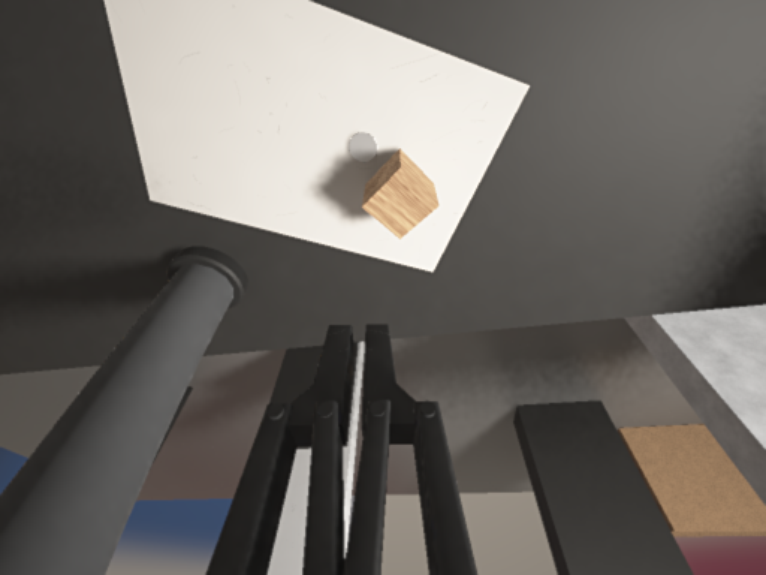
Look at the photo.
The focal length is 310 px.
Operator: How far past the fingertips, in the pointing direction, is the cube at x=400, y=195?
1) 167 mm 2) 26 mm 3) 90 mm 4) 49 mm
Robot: 1) 167 mm
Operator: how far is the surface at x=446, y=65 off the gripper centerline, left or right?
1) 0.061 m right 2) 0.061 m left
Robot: 1) 0.061 m right
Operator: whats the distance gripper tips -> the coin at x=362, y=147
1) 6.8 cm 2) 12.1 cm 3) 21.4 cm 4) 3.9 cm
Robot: 3) 21.4 cm
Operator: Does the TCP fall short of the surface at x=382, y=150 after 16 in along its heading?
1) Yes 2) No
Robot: 2) No
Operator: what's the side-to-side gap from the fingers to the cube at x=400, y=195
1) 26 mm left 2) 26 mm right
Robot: 2) 26 mm right
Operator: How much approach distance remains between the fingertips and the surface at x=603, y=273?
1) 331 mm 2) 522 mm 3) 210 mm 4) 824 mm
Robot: 3) 210 mm
